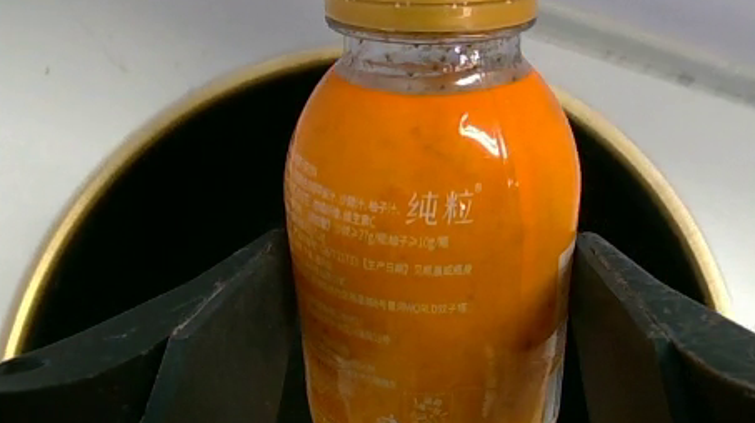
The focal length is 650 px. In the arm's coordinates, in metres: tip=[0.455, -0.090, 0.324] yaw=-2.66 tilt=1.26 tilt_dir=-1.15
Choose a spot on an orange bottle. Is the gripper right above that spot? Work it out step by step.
Orange bottle: pixel (434, 174)
Where the gripper would land: (434, 245)
Gap right in the image ≈ -0.006 m
Gap up in the image ≈ 0.001 m
Image right, in the arm's axes = (cos(yaw), sin(yaw)) = (cos(-2.66), sin(-2.66)) = (-0.886, -0.463)
Image up, in the arm's axes = (-sin(yaw), cos(yaw)) = (0.463, -0.886)
Move = gap right × image right + gap up × image up = -0.006 × (-0.886, -0.463) + 0.001 × (0.463, -0.886) = (0.006, 0.002) m
Target = tip + move = (0.455, -0.090) + (0.006, 0.002) = (0.461, -0.088) m
Distance to move = √(0.006² + 0.002²) = 0.006 m
Lined up (within 0.02 m)? 0.006 < 0.02, so yes
